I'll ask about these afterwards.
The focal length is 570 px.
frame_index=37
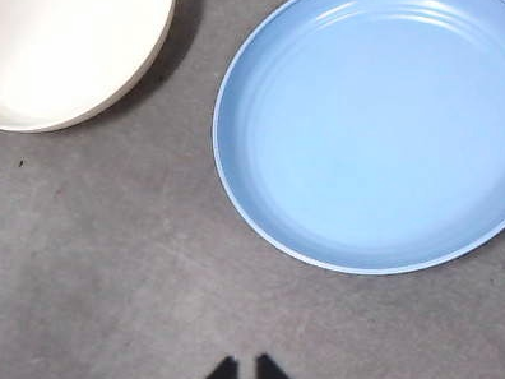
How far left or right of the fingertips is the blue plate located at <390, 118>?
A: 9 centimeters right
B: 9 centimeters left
A
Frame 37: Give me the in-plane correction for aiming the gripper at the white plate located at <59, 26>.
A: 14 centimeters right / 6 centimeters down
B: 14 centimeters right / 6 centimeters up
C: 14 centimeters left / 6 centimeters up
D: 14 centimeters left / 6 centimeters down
C
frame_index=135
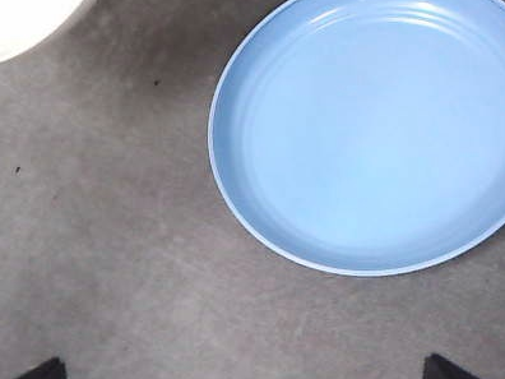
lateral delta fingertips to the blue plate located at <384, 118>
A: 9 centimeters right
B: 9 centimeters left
A
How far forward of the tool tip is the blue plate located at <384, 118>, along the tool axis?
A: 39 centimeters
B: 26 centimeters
B
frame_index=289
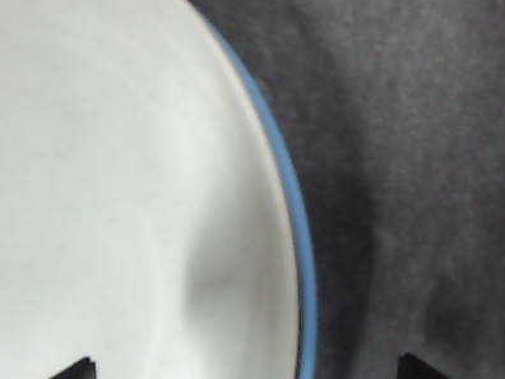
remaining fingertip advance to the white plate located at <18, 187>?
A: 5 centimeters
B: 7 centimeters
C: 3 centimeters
B
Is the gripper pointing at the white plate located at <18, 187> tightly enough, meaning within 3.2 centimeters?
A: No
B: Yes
A
